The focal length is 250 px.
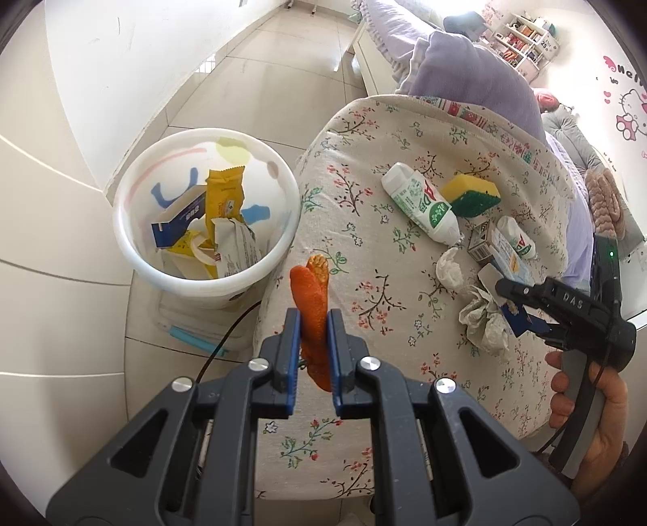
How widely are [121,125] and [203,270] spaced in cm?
40.5

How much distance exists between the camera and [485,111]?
24.6 centimetres

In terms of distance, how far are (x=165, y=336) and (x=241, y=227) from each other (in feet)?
0.94

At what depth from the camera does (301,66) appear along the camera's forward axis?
96.5cm

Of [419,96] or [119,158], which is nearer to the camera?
[419,96]

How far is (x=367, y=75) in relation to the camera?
912 mm

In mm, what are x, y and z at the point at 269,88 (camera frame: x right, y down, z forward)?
(-171, -648, 805)

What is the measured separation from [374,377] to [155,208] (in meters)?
0.31

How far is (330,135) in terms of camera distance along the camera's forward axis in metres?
0.27

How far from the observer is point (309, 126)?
2.512ft

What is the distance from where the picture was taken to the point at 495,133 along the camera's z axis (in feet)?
0.85

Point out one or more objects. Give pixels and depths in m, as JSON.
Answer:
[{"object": "crinkled orange plastic wrapper", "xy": [312, 307], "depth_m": 0.114}, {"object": "yellow snack packet", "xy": [225, 194], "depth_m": 0.289}, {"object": "white plastic bin", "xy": [130, 226], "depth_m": 0.195}, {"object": "cream floral cloth", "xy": [364, 251], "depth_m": 0.226}]

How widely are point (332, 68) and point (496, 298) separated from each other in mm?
1329

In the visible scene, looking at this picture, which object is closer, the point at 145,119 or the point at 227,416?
the point at 227,416

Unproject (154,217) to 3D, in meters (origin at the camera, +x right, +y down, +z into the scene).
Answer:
(-0.200, -0.047, 0.265)

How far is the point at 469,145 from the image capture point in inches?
10.94

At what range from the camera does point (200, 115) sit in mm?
645

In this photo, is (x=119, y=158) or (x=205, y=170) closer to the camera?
(x=205, y=170)
